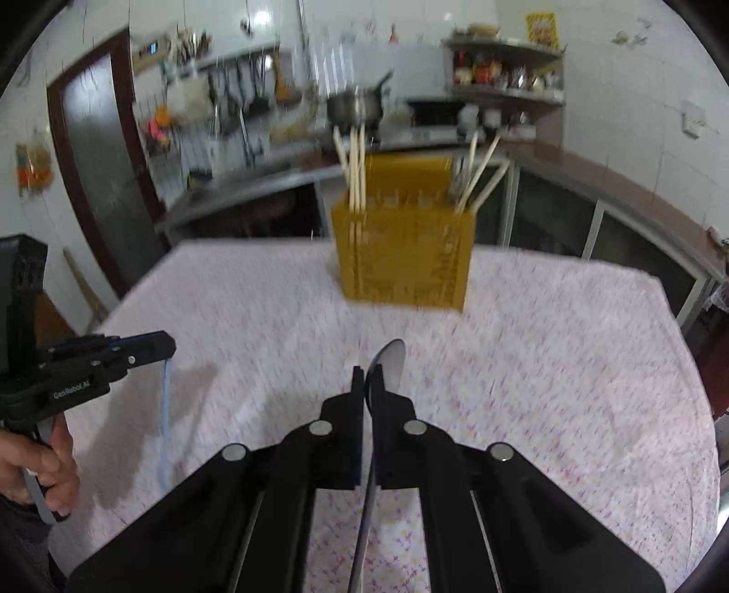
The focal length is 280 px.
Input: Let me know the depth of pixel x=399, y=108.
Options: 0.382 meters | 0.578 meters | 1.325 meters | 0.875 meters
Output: 1.325 meters
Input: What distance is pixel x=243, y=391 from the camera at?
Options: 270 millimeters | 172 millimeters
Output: 270 millimeters
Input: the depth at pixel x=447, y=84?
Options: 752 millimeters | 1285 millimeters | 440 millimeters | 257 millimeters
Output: 1285 millimeters
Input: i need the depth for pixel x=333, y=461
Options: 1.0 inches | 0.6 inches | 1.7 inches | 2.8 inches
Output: 2.8 inches
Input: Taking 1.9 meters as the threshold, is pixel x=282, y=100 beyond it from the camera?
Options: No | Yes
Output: No
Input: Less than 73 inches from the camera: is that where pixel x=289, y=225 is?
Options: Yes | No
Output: Yes
